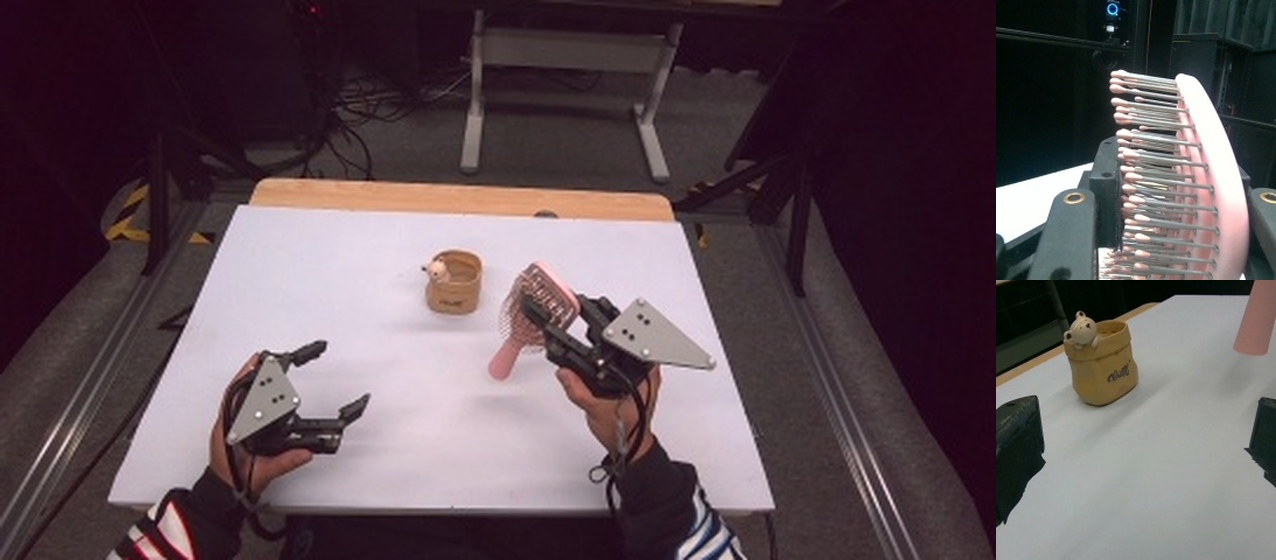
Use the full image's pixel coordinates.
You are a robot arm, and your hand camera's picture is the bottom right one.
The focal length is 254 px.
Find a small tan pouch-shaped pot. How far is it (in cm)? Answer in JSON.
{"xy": [1103, 364], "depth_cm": 28.0}
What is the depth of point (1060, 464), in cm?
24.3
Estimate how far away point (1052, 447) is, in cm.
26.7
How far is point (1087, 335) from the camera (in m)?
0.255
